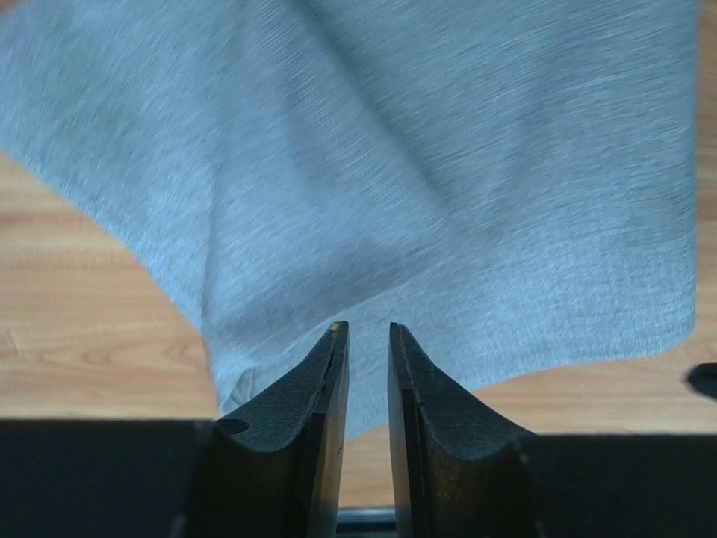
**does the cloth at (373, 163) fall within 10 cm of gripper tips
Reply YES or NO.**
YES.

